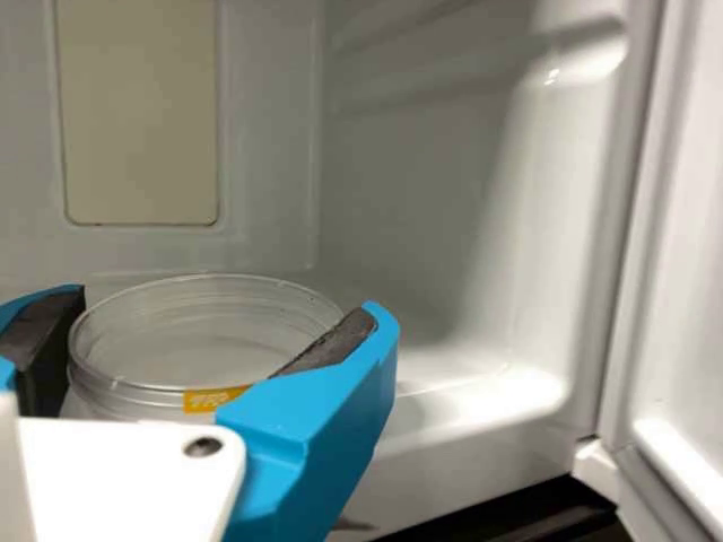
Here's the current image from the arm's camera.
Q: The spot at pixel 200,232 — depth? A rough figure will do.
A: 39 centimeters
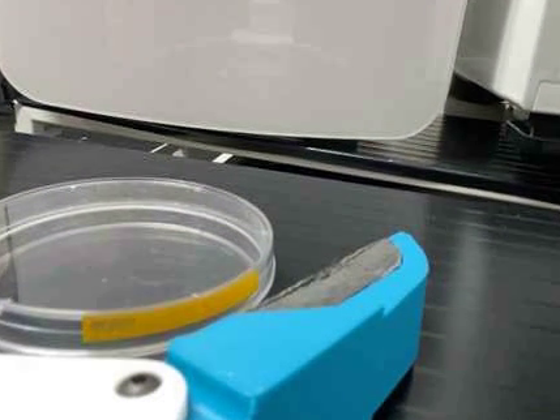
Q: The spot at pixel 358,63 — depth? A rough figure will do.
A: 35 centimeters
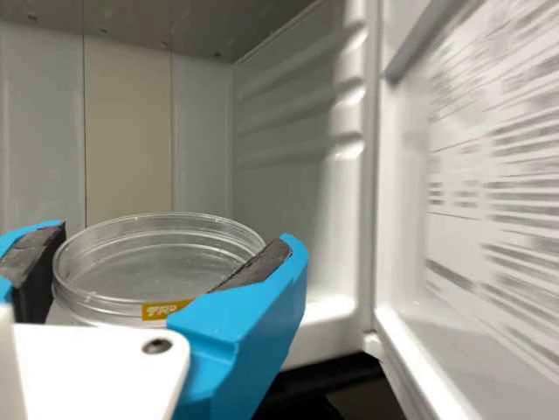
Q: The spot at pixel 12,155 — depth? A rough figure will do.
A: 43 centimeters
